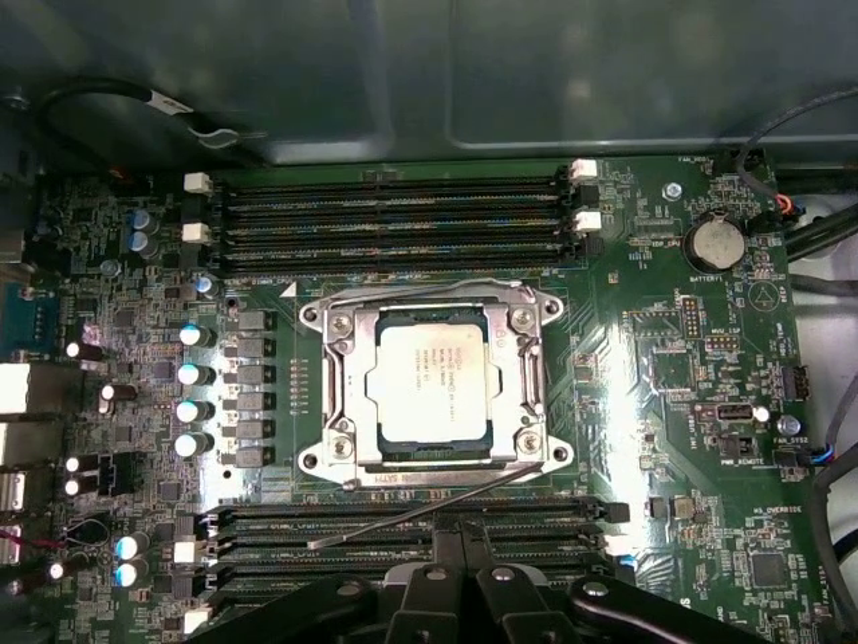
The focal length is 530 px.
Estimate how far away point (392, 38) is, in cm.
15.0
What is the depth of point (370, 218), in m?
0.211
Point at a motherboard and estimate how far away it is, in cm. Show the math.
Pixel: (317, 352)
Edge pixels: (79, 399), (805, 399)
Size in pixels = 805 - 79 = 726 px
Real size ≈ 27.9 cm
Depth = focal length × real size / size in pixels = 530 × 27.9 / 726 = 20.4 cm
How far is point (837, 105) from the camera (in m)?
0.188
